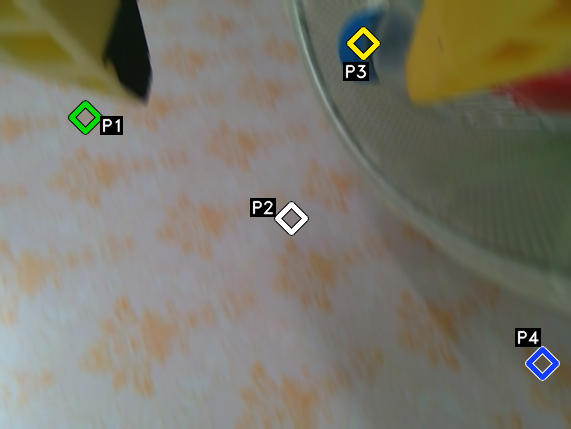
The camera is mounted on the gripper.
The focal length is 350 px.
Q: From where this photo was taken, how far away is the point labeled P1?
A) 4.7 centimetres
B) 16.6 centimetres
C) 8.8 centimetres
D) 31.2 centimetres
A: D
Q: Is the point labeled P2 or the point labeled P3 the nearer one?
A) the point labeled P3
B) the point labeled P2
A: A
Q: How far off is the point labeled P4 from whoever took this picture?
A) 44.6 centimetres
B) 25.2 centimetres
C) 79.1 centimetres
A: B
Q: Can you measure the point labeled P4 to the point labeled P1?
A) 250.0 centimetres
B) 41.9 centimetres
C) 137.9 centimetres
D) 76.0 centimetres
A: B
